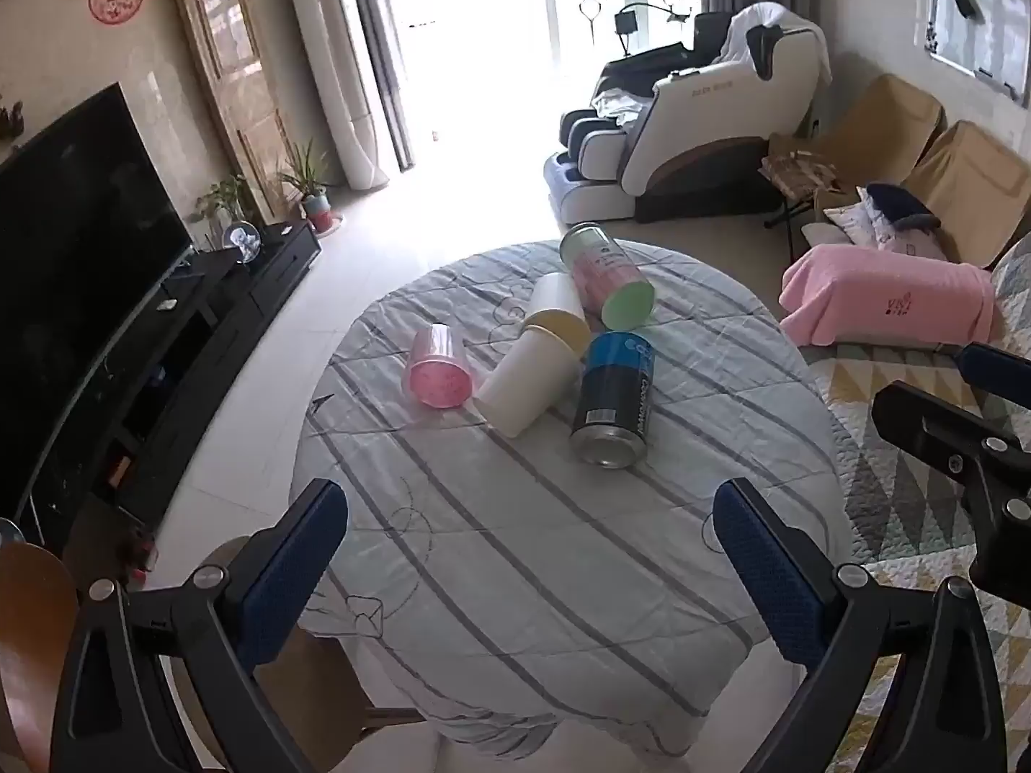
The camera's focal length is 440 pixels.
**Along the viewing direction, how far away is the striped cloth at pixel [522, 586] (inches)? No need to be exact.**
About 12 in.

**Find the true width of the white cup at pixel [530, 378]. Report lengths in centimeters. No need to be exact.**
About 6 cm.

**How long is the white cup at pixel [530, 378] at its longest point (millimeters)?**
About 99 mm.

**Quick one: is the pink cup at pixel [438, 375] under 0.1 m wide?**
Yes.

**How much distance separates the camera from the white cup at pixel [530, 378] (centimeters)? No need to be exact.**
About 39 cm.

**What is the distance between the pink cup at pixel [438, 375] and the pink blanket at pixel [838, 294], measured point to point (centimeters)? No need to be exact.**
About 81 cm.

